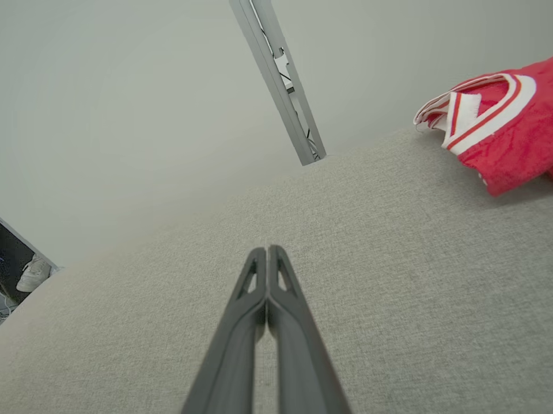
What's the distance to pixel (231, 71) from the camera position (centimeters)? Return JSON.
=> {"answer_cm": 59.7}
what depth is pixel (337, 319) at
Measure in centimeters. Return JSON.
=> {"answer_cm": 18.6}
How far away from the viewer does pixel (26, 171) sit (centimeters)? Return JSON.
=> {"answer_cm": 72.8}
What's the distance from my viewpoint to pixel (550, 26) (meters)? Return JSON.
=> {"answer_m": 0.507}
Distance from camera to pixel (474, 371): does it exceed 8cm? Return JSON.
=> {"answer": true}
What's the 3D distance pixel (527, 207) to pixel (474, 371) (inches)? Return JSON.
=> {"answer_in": 4.7}
